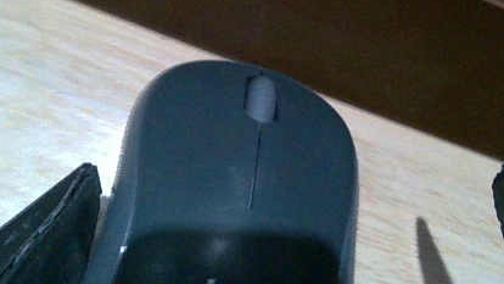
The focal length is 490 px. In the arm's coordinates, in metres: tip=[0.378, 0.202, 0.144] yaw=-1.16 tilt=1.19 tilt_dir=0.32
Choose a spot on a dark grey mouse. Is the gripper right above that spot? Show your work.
Dark grey mouse: pixel (222, 259)
Spot straight below the gripper: (291, 184)
Offset right in the picture ≈ -0.014 m
Offset up in the picture ≈ -0.017 m
Picture right, in the arm's axes = (cos(yaw), sin(yaw)) = (cos(-1.16), sin(-1.16)) = (0.399, -0.917)
Picture up, in the arm's axes = (-sin(yaw), cos(yaw)) = (0.917, 0.399)
Move = offset right · picture right + offset up · picture up = -0.014 · (0.399, -0.917) + (-0.017) · (0.917, 0.399) = (-0.021, 0.006) m
New position = tip + move = (0.378, 0.202) + (-0.021, 0.006) = (0.357, 0.208) m
Distance to move = √((-0.021)² + 0.006²) = 0.022 m
Lined up (within 0.02 m)? 0.022 ≥ 0.02, so no
